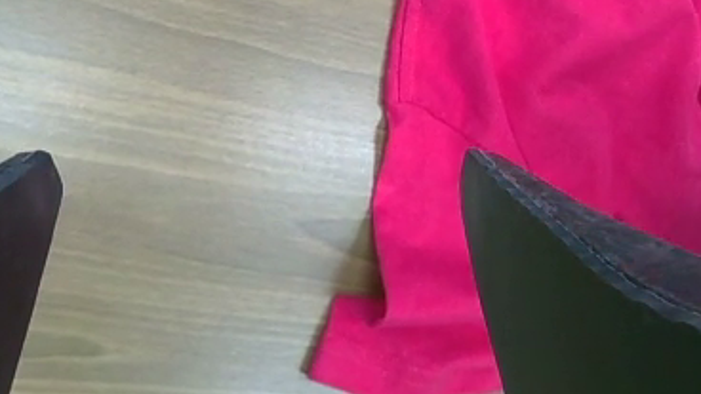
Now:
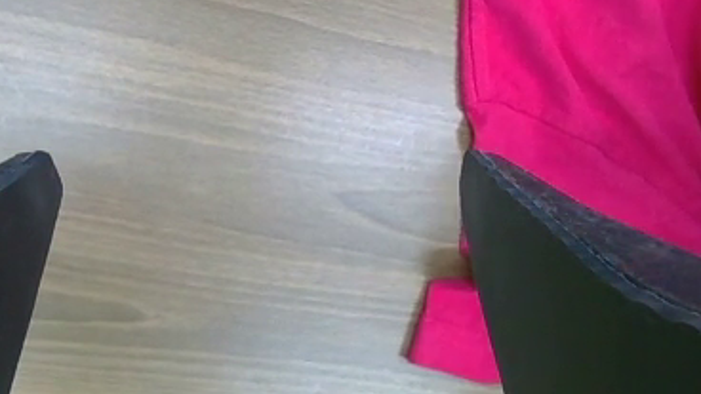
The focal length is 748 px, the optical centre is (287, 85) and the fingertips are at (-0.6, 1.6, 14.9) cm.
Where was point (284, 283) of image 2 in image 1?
[246, 313]
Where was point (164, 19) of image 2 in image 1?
[126, 48]
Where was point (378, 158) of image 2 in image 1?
[342, 186]
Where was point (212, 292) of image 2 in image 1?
[173, 324]
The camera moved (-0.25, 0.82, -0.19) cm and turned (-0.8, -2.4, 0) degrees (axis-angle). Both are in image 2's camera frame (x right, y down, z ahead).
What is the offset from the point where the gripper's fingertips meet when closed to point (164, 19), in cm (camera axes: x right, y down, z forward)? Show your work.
Same point in image 1: (126, 48)
Lens distortion: small, but the point shifts too little to triangulate reliably
Depth by eye ~ 34.7 cm
Right of the camera = (x - centre x) * depth / focal length = (164 - 287) * 34.7 / 748 = -5.7 cm
Down from the camera = (y - centre y) * depth / focal length = (19 - 85) * 34.7 / 748 = -3.1 cm
From the fingertips = (right, down, depth) - fingertips = (-5.7, -3.1, 34.7) - (-0.6, 1.6, 14.9) = (-5.1, -4.7, 19.8) cm
Would the fingertips close on that exact spot? no
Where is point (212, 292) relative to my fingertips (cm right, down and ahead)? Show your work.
Same point in image 1: (173, 324)
Lens distortion: small
With the camera's turn undone = (173, 324) rotated by (0.8, 2.4, 0) degrees = (205, 311)
Shift in y = 311 - 292 = 19 px
Pixels from centre = 311 - 85 = 226 px
Depth = (focal length * move down - pixels from centre * move ahead) / shift = (748 * 0.82 - 226 * (-0.19)) / 19 = (613.36 - (-42.94)) / 19 = 656.3 / 19 = 34.5 cm
Right of the camera = (x - centre x) * depth / focal length = (212 - 287) * 34.5 / 748 = -3.5 cm
Down from the camera = (y - centre y) * depth / focal length = (292 - 85) * 34.5 / 748 = 9.5 cm
From the fingertips = (right, down, depth) - fingertips = (-3.5, 9.5, 34.5) - (-0.6, 1.6, 14.9) = (-2.9, 7.9, 19.6) cm
Would the fingertips close on that exact spot? no
